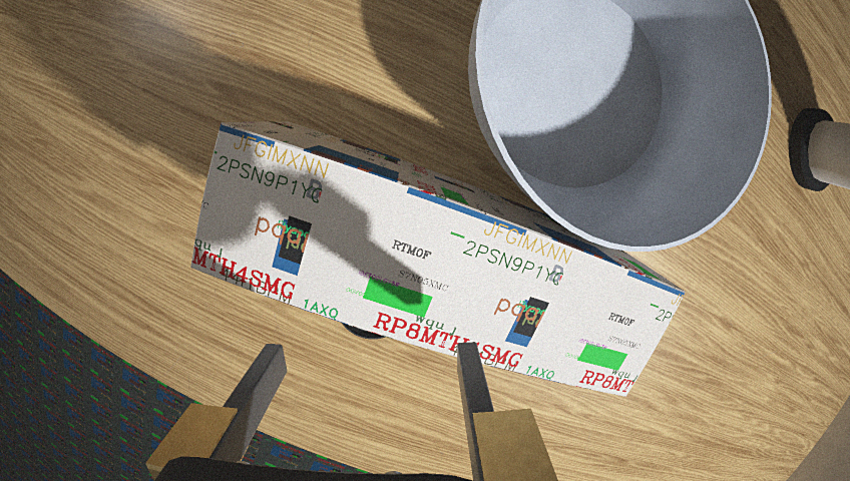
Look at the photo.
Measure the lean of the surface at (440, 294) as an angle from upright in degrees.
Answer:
90°
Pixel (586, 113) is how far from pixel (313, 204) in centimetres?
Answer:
21.6 cm
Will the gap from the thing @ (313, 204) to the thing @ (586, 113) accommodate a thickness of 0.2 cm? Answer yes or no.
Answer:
Yes
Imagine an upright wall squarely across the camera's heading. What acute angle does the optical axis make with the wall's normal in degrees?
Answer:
74°
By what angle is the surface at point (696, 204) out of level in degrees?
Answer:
85°
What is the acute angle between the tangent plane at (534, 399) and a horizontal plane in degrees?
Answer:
0°
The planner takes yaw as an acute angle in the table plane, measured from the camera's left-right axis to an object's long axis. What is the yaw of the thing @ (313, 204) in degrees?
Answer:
20°
